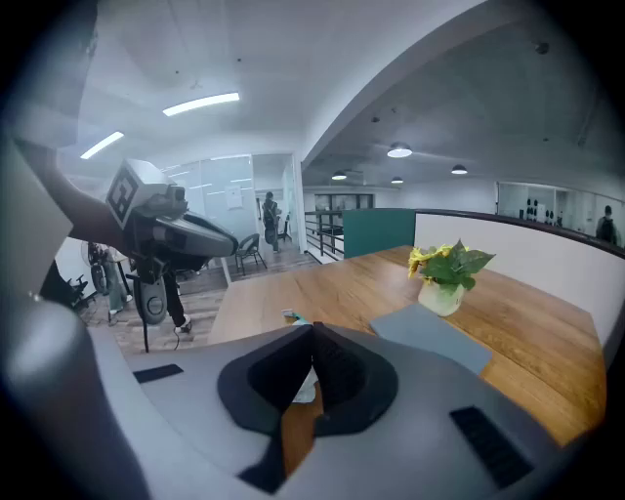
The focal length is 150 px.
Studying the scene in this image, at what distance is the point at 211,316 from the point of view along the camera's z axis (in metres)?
1.360

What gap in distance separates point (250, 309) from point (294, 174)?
3.224 metres

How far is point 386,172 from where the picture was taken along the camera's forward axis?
201.83 inches

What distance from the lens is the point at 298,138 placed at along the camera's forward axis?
8.906 feet

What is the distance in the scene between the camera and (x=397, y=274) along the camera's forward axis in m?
0.507

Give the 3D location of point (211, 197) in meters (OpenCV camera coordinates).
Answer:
(-2.013, -1.006, 2.475)

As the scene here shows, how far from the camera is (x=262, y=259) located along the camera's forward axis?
2784 mm

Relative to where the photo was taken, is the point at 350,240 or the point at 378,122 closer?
the point at 350,240

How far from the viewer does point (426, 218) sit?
0.700 metres

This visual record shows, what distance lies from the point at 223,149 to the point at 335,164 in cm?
352.2

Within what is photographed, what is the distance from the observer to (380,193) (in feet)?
18.190

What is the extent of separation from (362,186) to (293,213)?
11.120ft

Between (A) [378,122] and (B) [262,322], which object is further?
(A) [378,122]

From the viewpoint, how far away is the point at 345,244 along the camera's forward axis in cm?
140.2

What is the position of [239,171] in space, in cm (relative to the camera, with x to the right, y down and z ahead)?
(-149.9, -156.6, 259.8)

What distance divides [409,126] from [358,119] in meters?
1.294

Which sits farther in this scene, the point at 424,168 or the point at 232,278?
the point at 424,168
